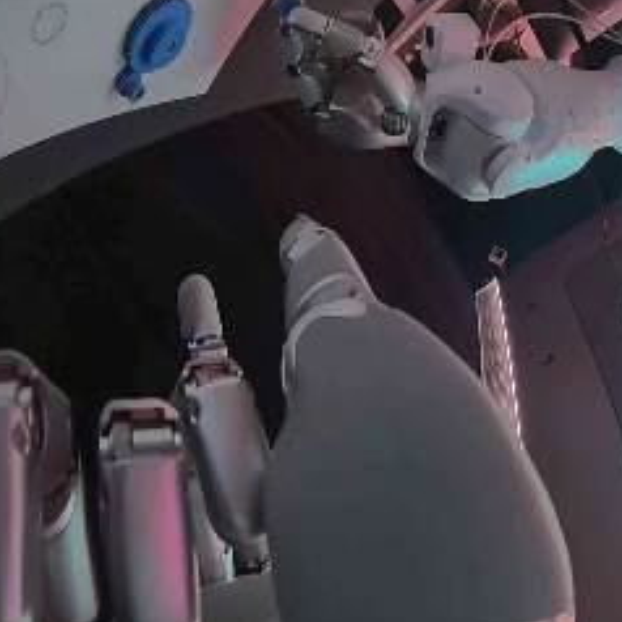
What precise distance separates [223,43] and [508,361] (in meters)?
2.19

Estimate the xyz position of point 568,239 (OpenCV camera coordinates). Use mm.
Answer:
(1944, -485, 2270)

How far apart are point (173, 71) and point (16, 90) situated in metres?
0.18

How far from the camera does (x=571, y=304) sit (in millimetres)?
1909

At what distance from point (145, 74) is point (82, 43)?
0.329 ft

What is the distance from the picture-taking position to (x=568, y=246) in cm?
222.2

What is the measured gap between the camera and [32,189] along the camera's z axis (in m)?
0.26

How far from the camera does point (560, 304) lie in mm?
1975

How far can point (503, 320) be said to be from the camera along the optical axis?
2.27 meters

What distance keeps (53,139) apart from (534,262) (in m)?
2.89

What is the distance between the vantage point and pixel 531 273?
234.6 centimetres

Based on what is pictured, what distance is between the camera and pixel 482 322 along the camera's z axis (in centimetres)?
242.6

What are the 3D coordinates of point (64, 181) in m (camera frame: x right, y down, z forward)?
(-0.248, -0.113, 0.299)

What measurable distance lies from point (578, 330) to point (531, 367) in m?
0.35

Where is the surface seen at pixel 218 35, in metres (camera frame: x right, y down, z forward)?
(-0.093, -0.236, 0.326)

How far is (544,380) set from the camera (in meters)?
1.74

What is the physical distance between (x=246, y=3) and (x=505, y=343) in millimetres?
2299

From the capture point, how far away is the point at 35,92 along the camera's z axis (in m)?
0.18
